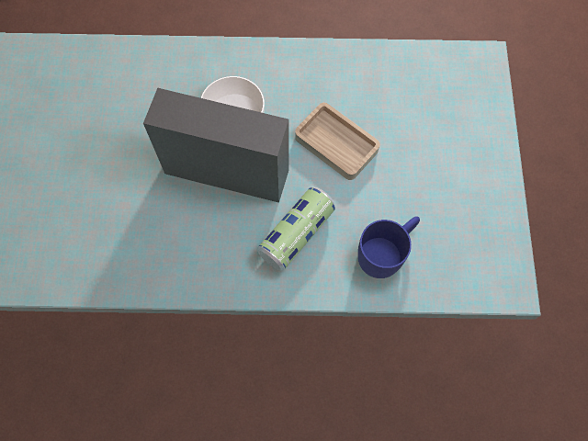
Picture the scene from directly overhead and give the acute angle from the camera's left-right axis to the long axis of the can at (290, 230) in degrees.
51°

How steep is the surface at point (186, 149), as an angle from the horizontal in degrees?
90°

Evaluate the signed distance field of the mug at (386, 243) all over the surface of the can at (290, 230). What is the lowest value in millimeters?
62 mm

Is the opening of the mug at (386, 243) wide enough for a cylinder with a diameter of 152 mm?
no

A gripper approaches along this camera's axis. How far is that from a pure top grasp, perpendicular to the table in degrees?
21°

